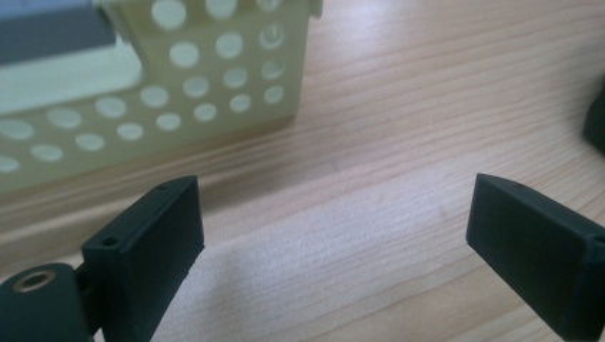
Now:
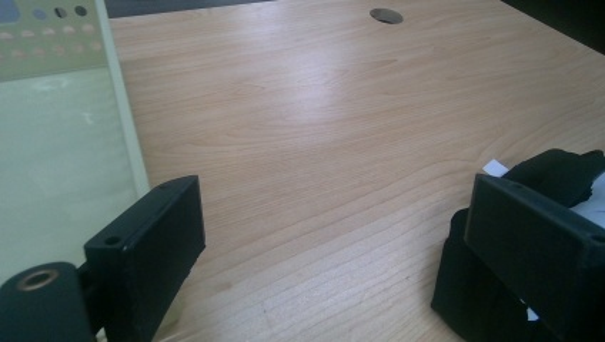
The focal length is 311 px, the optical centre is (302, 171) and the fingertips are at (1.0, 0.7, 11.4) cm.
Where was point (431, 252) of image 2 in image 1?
[578, 88]
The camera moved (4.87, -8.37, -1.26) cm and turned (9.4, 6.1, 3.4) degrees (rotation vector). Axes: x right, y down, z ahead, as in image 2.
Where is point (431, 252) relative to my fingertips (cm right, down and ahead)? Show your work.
In image 1: (578, 88)
Lens distortion: small
Without the rotation = (578, 88) rotated by (-9.4, -6.1, -3.4) degrees = (513, 132)
Shift in y = 132 - 252 = -120 px
Pixels from centre = 132 - 171 = -39 px
Depth = (focal length * move down - pixels from centre * move ahead) / shift = (311 * (-8.37) - (-39) * (-1.26)) / (-120) = (-2603.07 - 49.14) / (-120) = -2652.21 / (-120) = 22.1 cm
Right of the camera = (x - centre x) * depth / focal length = (431 - 302) * 22.1 / 311 = 9.2 cm
Down from the camera = (y - centre y) * depth / focal length = (252 - 171) * 22.1 / 311 = 5.8 cm
Offset = (right, down, depth) - fingertips = (9.2, 5.8, 22.1) - (1.0, 0.7, 11.4) = (8.2, 5.1, 10.7) cm
Would the fingertips close on that exact spot? no
